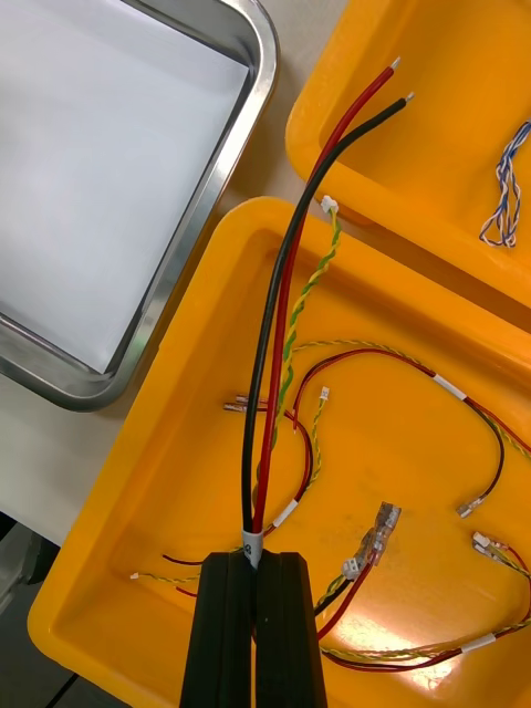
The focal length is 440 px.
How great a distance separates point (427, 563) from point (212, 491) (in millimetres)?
154

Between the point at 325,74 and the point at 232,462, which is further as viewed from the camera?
the point at 232,462

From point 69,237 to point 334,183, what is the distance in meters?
0.181

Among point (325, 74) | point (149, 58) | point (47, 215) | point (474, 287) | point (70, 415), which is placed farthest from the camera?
point (70, 415)

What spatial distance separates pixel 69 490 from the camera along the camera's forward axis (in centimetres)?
32.7

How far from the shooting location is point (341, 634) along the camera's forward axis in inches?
12.26

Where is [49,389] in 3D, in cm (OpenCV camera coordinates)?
(-13.2, 2.3, 27.6)

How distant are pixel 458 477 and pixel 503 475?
28 mm

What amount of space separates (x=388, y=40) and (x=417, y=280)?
14.5cm

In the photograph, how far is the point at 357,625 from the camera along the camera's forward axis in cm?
30.9

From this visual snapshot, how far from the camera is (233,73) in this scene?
0.834 ft

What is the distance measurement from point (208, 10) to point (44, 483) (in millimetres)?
329

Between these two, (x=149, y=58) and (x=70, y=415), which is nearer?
(x=149, y=58)

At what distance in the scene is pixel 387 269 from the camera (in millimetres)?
203

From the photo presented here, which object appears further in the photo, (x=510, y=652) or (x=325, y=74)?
(x=510, y=652)

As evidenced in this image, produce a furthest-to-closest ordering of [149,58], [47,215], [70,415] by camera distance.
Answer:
[70,415], [47,215], [149,58]

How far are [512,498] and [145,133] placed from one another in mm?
328

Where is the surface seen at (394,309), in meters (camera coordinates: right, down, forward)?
(0.079, -0.025, 0.250)

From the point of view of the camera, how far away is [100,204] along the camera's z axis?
28.0 centimetres

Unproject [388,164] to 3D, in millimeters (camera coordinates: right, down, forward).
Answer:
(78, -111, 254)

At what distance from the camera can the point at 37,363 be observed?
0.285m

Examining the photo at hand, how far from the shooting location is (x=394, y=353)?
10.69 inches

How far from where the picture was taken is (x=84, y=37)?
26.3 cm
